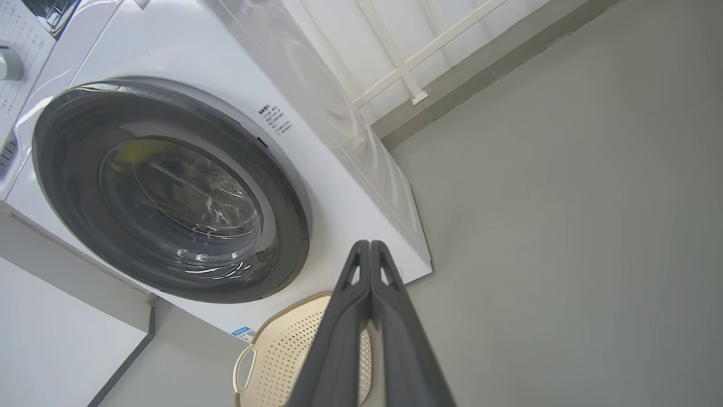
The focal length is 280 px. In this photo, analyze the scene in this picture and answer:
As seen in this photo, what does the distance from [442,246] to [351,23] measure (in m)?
0.84

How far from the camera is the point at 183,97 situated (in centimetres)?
35.6

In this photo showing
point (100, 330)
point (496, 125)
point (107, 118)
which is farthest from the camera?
point (100, 330)

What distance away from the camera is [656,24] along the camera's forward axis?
0.72 metres

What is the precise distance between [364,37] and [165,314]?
1.75 m

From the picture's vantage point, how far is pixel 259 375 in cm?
60.8

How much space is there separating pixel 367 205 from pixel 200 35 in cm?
33.9

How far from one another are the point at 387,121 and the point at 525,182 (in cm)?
64.1

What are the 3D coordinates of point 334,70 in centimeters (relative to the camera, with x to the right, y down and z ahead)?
(-9.8, -49.7, 105.6)

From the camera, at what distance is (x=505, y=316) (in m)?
0.47

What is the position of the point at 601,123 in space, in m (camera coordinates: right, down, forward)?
(0.550, -0.178, 0.616)

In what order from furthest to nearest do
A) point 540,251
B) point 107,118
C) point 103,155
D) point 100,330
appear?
point 100,330
point 540,251
point 103,155
point 107,118

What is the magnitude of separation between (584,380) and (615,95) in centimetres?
65.5

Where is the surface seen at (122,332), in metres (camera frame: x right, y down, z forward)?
(-1.183, 0.655, 1.343)

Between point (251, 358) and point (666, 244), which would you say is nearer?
point (666, 244)

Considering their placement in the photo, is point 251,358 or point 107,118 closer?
point 107,118

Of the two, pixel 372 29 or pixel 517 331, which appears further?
pixel 372 29

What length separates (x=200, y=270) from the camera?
1.900ft

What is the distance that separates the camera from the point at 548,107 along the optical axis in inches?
30.67

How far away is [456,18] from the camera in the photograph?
1020 mm

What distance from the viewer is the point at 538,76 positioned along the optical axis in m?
0.93

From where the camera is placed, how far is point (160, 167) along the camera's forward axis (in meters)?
0.49

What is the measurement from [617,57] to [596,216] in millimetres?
571
